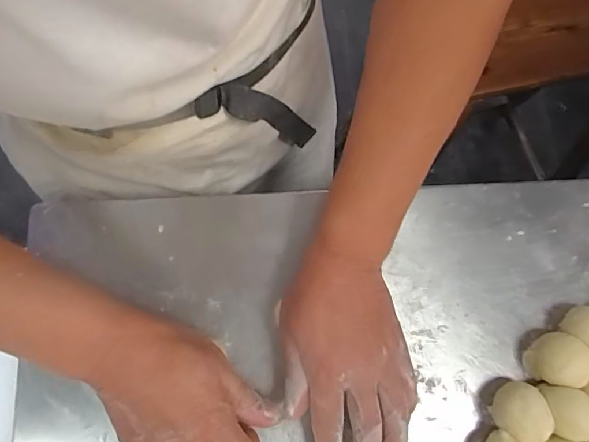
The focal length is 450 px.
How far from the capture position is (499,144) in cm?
134.2

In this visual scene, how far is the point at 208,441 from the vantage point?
0.28 meters

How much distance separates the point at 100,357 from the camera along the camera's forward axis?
29.0 centimetres

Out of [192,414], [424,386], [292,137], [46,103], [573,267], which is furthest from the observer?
[292,137]

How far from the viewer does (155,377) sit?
29.2cm

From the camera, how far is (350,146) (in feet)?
1.07

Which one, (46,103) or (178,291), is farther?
(178,291)

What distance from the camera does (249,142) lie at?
43.3 cm

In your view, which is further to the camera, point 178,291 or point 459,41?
point 178,291

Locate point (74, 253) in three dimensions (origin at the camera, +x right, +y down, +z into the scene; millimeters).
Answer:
(-188, 28, 380)

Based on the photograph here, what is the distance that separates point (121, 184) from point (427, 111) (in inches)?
11.52

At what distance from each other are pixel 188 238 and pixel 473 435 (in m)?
0.28

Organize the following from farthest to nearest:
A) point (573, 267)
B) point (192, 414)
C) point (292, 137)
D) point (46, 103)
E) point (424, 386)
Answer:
point (292, 137)
point (573, 267)
point (424, 386)
point (192, 414)
point (46, 103)

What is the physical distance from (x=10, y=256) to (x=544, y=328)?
41.0cm

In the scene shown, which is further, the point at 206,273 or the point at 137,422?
the point at 206,273

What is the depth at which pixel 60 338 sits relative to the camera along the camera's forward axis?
28.3 cm

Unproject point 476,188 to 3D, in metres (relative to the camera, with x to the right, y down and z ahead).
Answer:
(0.166, -0.029, 0.417)

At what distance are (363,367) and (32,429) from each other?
0.26 m

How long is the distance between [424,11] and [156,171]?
0.26 meters

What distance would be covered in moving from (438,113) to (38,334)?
298 millimetres

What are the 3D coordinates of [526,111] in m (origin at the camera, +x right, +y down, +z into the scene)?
(0.721, -0.337, 1.439)

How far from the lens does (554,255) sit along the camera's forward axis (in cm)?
40.7

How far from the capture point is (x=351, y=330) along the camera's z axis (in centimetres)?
31.9
